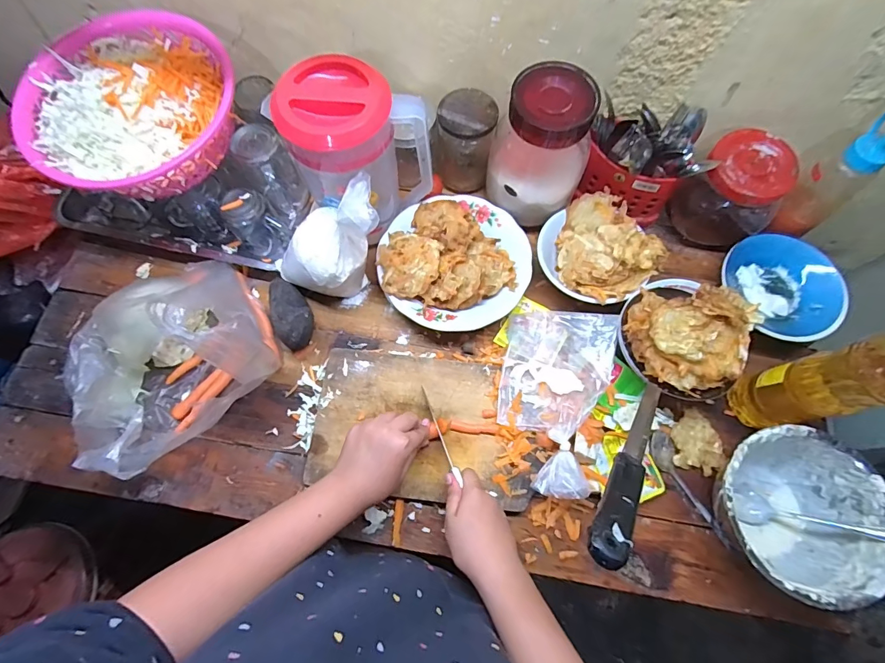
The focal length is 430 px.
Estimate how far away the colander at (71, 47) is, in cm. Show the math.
Opposite edges: (13, 100), (233, 100)
Actual size ~ 28.3 cm
Size in the image = 233 - 13 = 220 px
Distance from the camera = focal length * actual size / size in the image = 430 * 28.3 / 220 = 55.3 cm
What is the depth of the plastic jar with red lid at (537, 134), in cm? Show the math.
Opposite edges: (570, 63), (518, 223)
Actual size ~ 22.1 cm
Size in the image = sqrt((570 - 518)**2 + (223 - 63)**2) = 168 px
Distance from the camera = focal length * actual size / size in the image = 430 * 22.1 / 168 = 56.6 cm
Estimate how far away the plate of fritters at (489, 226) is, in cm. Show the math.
Opposite edges: (376, 263), (532, 263)
Actual size ~ 21.9 cm
Size in the image = 532 - 376 = 156 px
Distance from the camera = focal length * actual size / size in the image = 430 * 21.9 / 156 = 60.4 cm
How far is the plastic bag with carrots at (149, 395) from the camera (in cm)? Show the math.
Opposite edges: (73, 467), (273, 335)
Actual size ~ 30.1 cm
Size in the image = sqrt((273 - 73)**2 + (467 - 335)**2) = 240 px
Distance from the camera = focal length * actual size / size in the image = 430 * 30.1 / 240 = 53.9 cm
